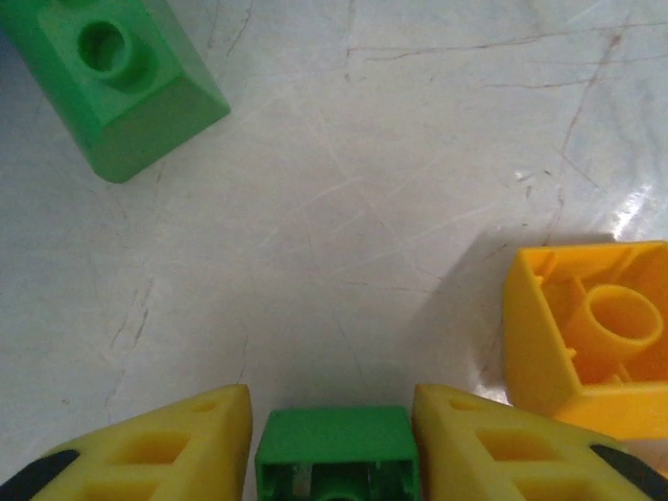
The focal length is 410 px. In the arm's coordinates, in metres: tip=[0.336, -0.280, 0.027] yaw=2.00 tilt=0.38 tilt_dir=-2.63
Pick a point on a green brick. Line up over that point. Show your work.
Green brick: at (337, 453)
Where the gripper would land: (331, 406)
Offset right in the picture ≈ 0.002 m
Offset up in the picture ≈ -0.002 m
Picture right, in the arm's axes = (cos(yaw), sin(yaw)) = (cos(2.00), sin(2.00)) = (-0.416, 0.909)
Picture up, in the arm's axes = (-sin(yaw), cos(yaw)) = (-0.909, -0.416)
Move = offset right × picture right + offset up × picture up = 0.002 × (-0.416, 0.909) + (-0.002) × (-0.909, -0.416) = (0.001, 0.003) m
Target = tip + move = (0.336, -0.280) + (0.001, 0.003) = (0.337, -0.277) m
Distance to move = √(0.001² + 0.003²) = 0.003 m
Lined up before the move (within 0.02 m)? 0.003 < 0.02, so yes
